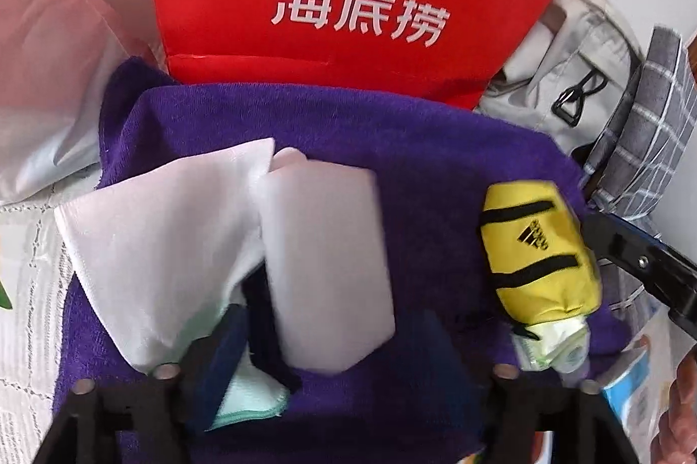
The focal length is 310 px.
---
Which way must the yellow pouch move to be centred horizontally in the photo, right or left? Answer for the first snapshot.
left

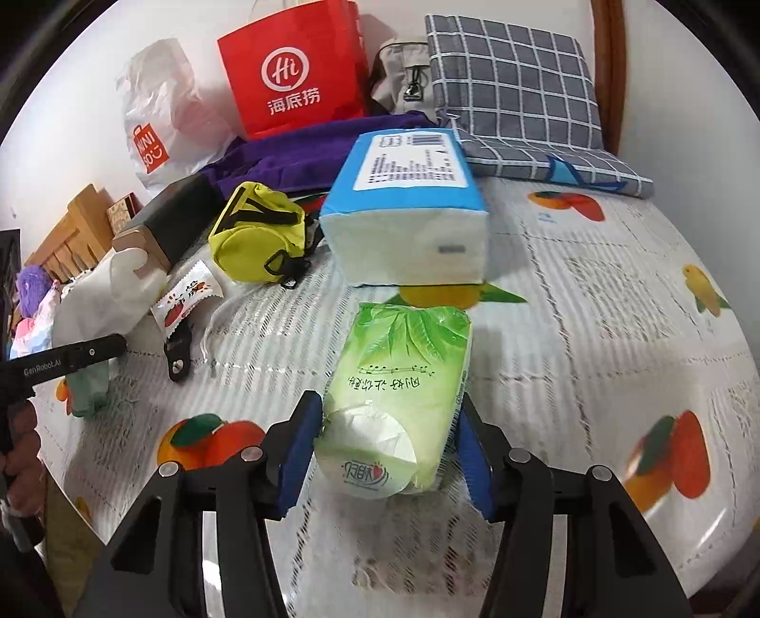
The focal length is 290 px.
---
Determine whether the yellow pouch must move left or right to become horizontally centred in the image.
right

